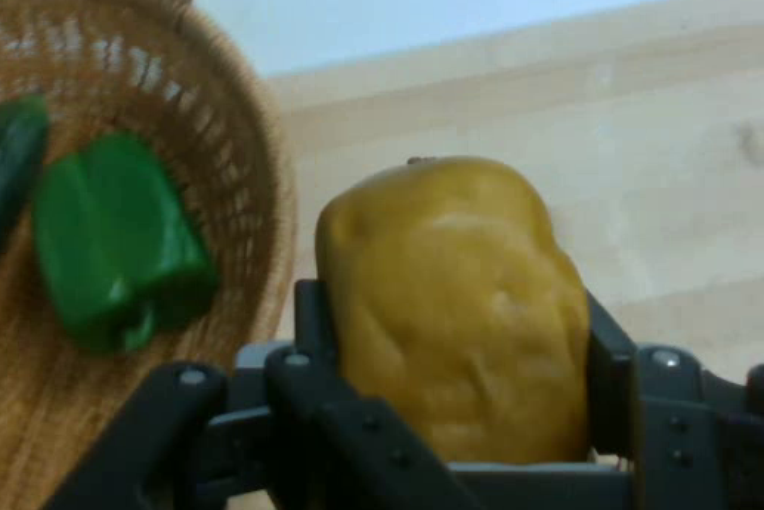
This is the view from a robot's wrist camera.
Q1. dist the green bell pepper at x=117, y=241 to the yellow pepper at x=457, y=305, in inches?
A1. approx. 8.8 inches

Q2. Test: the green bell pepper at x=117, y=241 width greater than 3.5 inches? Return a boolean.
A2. false

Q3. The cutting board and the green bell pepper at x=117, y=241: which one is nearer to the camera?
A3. the green bell pepper

